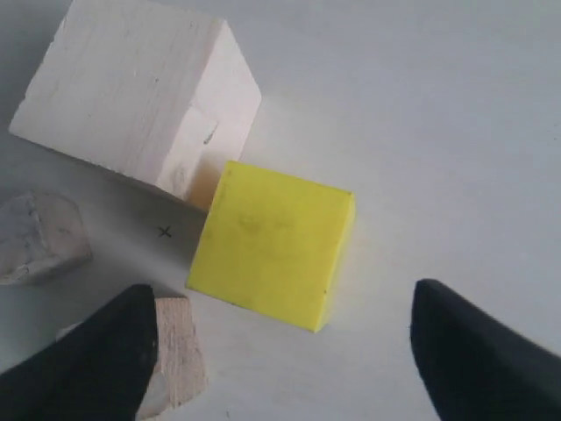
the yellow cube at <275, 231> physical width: 5.9 centimetres
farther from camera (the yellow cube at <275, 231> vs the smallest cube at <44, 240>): the smallest cube
